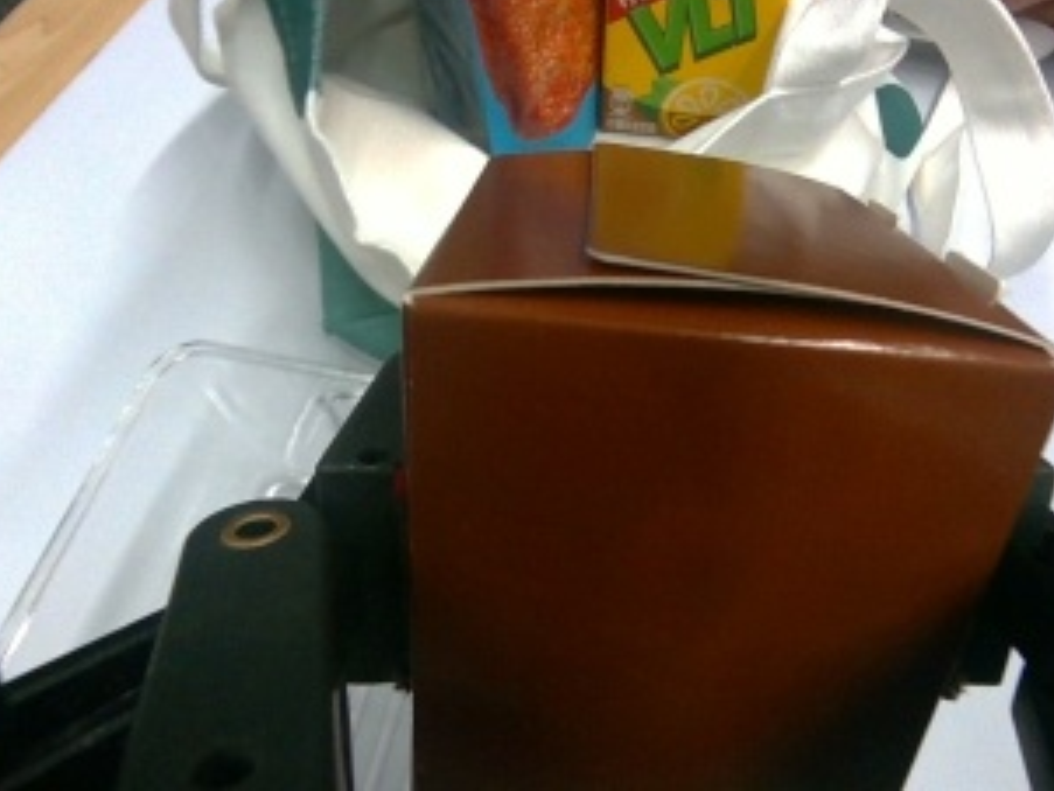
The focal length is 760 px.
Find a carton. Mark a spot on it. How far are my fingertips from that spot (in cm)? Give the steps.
Where the fingertips would meet: pixel (645, 385), depth: about 11.2 cm
Carton: pixel (733, 407), depth: about 6.6 cm
Forward = object depth - fingertip depth = 6.6 - 11.2 = -4.6 cm
Right of the fingertips: about 0.4 cm
Down from the fingertips: about 0.1 cm
Straight-line distance = sqrt(forward^2 + right^2 + down^2) = sqrt((-4.6)^2 + 0.4^2 + 0.1^2) = 4.6 cm
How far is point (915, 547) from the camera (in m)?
0.072
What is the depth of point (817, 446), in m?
0.067
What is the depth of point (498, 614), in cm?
7.6
